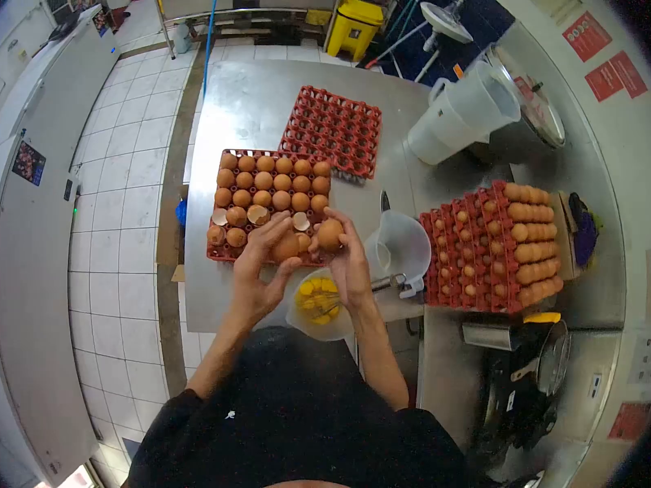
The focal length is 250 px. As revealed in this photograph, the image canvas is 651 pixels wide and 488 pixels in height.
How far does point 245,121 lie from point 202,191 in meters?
0.263

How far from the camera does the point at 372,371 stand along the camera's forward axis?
375 mm

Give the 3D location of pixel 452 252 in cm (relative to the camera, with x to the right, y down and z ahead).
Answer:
(34.3, 2.3, 61.7)

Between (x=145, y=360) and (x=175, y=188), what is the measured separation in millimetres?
1095

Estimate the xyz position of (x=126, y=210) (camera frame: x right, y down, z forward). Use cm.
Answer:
(-126.4, -21.4, 122.4)

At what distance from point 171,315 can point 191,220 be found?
0.921 metres

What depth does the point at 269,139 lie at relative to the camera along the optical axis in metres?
0.680

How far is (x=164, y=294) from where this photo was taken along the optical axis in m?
1.215

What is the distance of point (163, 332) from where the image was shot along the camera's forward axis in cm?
120.3

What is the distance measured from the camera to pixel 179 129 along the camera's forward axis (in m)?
1.312

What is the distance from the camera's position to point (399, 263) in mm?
690

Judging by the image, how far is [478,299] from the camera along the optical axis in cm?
51.0

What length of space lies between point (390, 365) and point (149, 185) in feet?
5.379

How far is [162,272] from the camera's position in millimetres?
1216

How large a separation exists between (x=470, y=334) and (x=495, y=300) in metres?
0.325

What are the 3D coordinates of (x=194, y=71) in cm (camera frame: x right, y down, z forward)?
(-108.0, -147.7, 153.9)

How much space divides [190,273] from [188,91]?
1.674 metres

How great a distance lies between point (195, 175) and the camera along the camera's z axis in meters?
0.615
